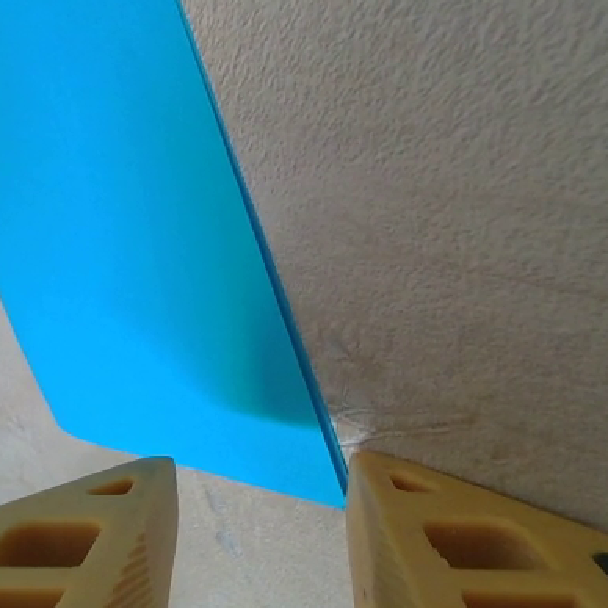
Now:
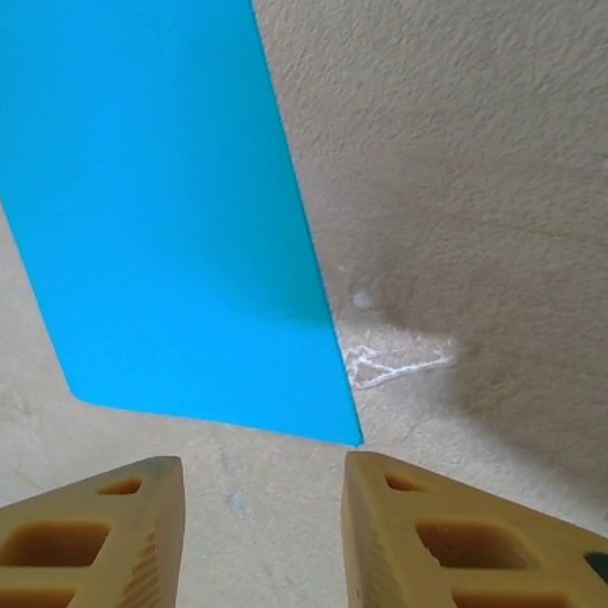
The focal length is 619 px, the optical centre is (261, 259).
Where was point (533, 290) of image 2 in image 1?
[539, 356]
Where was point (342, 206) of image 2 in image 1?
[301, 239]
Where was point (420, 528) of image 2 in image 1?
on the gripper
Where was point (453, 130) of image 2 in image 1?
[427, 152]
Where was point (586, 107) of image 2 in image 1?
[604, 125]
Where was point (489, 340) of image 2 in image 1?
[487, 409]
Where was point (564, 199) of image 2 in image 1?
[577, 247]
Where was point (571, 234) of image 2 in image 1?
[587, 291]
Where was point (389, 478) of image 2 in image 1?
on the gripper
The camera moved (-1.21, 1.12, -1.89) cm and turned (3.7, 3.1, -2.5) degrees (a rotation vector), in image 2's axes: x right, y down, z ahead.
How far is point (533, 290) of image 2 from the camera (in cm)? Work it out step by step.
Same point in image 1: (539, 356)
Lens distortion: small
Corrected for the turn = (539, 356) rotated by (-3.7, -3.1, 2.5) degrees = (498, 406)
Shift in y = 406 - 290 = 116 px
Pixels from centre = 406 - 259 = 147 px
Depth = (focal length * move down - pixels from centre * move ahead) / shift = (619 * 1.12 - 147 * (-1.89)) / 116 = (693.28 - (-277.83)) / 116 = 971.11 / 116 = 8.4 cm
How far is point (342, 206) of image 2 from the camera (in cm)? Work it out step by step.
Same point in image 1: (301, 239)
Lens distortion: small
Corrected for the turn = (301, 239) rotated by (-3.7, -3.1, 2.5) degrees = (267, 280)
Shift in x = 267 - 342 = -75 px
Pixels from centre = 267 - 261 = 6 px
Depth = (focal length * move right - pixels from centre * move ahead) / shift = (619 * (-1.21) - 6 * (-1.89)) / (-75) = (-748.99 - (-11.34)) / (-75) = -737.65 / (-75) = 9.8 cm
